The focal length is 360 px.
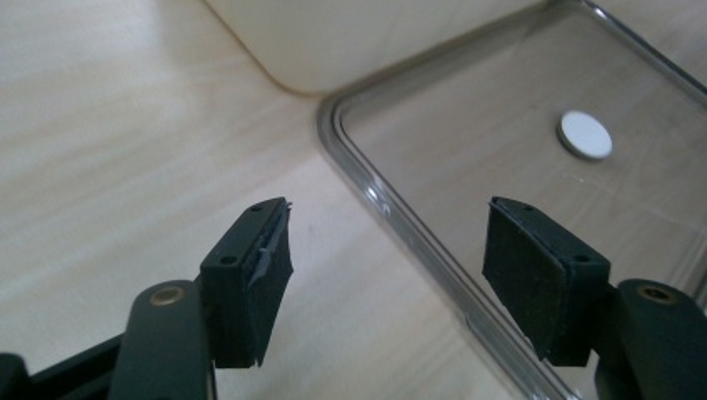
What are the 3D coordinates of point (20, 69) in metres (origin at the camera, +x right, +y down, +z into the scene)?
(-0.155, -0.061, 0.168)

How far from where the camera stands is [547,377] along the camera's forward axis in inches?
6.13

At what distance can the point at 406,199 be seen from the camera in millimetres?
182

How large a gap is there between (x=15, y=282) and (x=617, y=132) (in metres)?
0.335

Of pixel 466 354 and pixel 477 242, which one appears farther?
pixel 477 242

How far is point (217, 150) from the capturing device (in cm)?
17.1

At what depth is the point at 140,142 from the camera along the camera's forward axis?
16.4 centimetres

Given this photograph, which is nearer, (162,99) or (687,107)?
(162,99)

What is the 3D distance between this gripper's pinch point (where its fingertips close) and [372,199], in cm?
6.5

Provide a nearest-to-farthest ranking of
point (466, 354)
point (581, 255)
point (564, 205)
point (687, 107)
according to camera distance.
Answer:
point (581, 255) → point (466, 354) → point (564, 205) → point (687, 107)

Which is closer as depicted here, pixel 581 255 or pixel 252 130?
pixel 581 255

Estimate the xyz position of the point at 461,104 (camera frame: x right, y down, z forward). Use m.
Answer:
(0.067, -0.060, 0.225)

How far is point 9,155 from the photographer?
0.149 m

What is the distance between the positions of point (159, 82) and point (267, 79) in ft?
0.177

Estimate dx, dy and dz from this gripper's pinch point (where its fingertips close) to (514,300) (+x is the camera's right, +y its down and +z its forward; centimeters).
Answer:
(2.9, 1.7, -2.7)

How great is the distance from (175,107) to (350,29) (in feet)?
0.304

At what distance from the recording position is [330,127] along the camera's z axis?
192 mm

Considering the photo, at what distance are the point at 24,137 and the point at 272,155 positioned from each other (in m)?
0.104

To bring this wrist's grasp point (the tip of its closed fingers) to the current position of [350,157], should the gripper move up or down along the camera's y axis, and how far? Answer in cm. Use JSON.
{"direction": "up", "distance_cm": 2.9}

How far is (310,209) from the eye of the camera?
0.168m

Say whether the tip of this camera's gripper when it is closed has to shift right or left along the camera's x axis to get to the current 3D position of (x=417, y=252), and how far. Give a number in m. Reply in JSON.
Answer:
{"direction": "right", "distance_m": 0.020}

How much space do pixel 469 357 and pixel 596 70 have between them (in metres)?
0.254

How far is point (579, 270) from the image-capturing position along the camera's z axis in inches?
2.65

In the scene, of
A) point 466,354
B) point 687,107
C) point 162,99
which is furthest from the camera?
point 687,107

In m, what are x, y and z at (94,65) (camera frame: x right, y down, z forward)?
(-0.128, -0.067, 0.177)

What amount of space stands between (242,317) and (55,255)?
113 mm

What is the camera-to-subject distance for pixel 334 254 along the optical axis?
0.160m
